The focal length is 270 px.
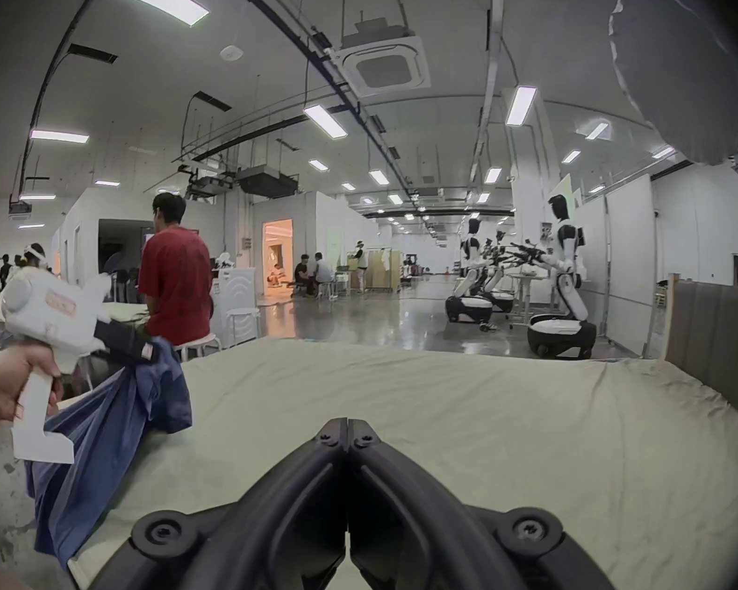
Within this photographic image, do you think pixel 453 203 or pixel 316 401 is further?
pixel 453 203

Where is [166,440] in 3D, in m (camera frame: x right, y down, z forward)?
(-0.405, 0.292, 0.377)

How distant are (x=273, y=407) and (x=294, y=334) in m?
3.036

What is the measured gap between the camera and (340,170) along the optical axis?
8090 millimetres

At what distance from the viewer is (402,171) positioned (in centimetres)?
852.4

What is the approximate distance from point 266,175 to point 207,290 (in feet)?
20.045

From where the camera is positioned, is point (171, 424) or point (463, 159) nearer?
point (171, 424)

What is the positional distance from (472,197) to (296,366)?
28.386 feet

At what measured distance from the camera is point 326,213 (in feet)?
24.986

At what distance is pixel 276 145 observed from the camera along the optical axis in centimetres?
733.3

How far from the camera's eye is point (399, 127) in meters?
6.870

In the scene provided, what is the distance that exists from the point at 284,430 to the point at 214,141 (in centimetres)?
819.9

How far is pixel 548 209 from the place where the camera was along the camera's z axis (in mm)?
5032

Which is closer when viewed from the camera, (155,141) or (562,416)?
(562,416)

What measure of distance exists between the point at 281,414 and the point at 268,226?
8179 mm

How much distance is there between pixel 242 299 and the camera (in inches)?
107.73

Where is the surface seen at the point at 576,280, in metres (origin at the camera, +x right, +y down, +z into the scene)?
(2.090, -0.179, 2.161)

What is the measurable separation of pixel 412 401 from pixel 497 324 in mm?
3656

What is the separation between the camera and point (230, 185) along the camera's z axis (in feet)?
22.272

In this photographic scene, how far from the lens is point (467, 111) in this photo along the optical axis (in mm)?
5694

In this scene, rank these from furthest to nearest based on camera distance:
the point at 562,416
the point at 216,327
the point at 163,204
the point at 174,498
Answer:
1. the point at 216,327
2. the point at 163,204
3. the point at 562,416
4. the point at 174,498

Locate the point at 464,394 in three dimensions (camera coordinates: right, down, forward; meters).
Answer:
(0.264, 0.265, 0.666)

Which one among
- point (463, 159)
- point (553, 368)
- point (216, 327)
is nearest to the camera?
point (553, 368)
